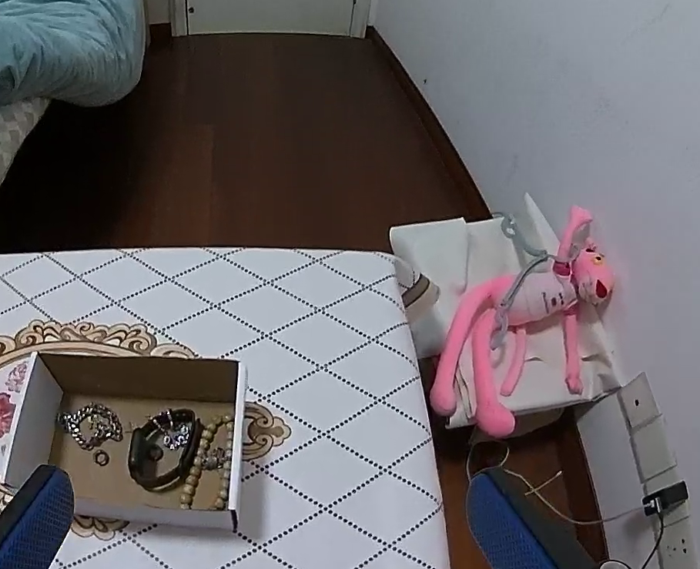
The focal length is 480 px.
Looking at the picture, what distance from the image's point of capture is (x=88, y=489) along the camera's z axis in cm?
32.3

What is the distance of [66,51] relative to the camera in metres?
0.74

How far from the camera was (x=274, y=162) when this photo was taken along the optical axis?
1.37 meters

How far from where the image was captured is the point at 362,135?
154.5 centimetres

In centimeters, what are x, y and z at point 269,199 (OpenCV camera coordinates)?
(-21.2, -23.1, 126.1)

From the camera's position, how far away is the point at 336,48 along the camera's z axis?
2030mm

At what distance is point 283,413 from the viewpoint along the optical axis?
406 mm

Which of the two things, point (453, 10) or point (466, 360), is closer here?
point (466, 360)

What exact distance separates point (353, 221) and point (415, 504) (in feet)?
3.14

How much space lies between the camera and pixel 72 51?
29.79 inches

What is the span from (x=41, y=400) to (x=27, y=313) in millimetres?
145

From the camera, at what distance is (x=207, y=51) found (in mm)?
1862

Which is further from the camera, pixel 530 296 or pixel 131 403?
pixel 530 296

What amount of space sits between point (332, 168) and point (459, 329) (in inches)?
30.41

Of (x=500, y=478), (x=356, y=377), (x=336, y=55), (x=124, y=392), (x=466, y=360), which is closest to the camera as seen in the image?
(x=500, y=478)

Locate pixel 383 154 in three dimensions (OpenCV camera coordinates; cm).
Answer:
(11.4, -41.7, 148.9)

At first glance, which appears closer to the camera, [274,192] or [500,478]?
[500,478]

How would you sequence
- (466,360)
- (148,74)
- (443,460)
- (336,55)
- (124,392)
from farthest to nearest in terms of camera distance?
(336,55) → (148,74) → (443,460) → (466,360) → (124,392)

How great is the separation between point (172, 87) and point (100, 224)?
0.78 m

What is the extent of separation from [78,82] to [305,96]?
957 mm

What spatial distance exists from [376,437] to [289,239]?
0.83 m

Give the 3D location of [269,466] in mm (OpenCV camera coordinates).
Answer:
(-64, 152, 372)

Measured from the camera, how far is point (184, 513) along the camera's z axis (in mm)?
283
